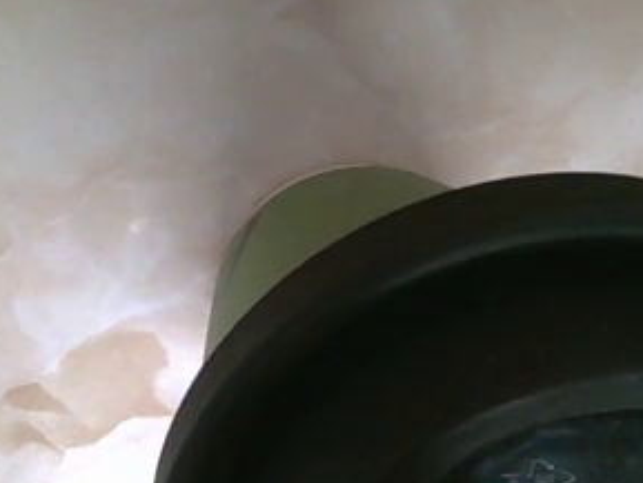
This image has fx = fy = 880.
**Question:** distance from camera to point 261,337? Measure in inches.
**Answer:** 3.3 inches

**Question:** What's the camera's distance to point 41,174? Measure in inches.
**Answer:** 7.7 inches

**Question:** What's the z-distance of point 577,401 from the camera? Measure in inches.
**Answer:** 3.0 inches

